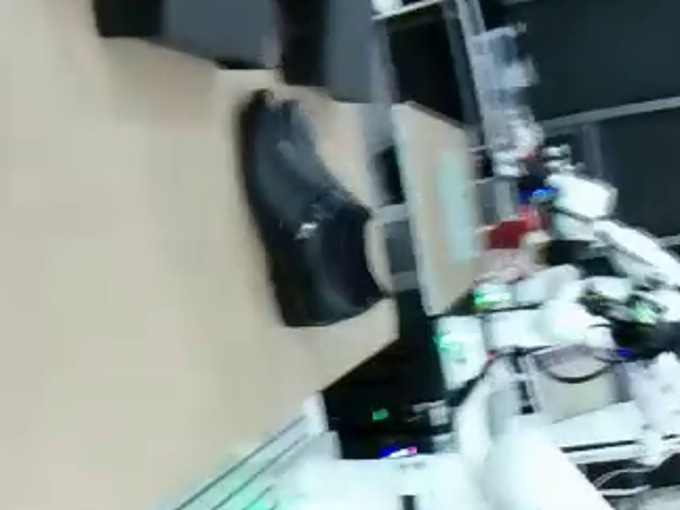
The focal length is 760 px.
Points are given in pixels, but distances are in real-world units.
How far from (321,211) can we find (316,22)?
0.937 feet

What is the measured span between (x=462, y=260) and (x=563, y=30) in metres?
2.519

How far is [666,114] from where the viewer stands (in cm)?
414.1

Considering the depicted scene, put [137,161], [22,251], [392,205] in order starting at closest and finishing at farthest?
[22,251] → [137,161] → [392,205]

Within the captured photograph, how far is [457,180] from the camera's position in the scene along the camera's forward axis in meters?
2.628

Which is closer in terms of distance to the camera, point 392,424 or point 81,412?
point 81,412

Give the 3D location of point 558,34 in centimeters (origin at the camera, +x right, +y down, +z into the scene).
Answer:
(131.4, -134.8, 437.4)

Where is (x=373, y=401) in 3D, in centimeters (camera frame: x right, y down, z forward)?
(9.9, 42.0, 217.3)

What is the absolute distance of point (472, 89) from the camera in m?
4.401

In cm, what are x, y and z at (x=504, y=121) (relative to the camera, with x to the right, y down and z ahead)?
(94.3, -78.2, 430.3)

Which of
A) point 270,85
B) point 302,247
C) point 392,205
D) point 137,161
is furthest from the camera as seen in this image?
point 392,205

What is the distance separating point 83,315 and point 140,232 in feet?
0.356

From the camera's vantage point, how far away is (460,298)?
233.7 cm

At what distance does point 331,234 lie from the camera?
822 millimetres

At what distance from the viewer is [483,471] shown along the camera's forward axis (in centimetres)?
98.4

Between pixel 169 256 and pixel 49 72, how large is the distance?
19.4 cm

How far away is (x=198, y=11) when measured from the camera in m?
0.629

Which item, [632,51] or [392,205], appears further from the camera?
[632,51]

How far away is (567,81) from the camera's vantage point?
14.356 ft

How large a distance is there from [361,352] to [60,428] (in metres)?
0.643

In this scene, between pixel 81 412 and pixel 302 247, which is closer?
pixel 81 412

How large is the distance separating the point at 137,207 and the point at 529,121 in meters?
4.152

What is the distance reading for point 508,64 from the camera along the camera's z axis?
4478 mm
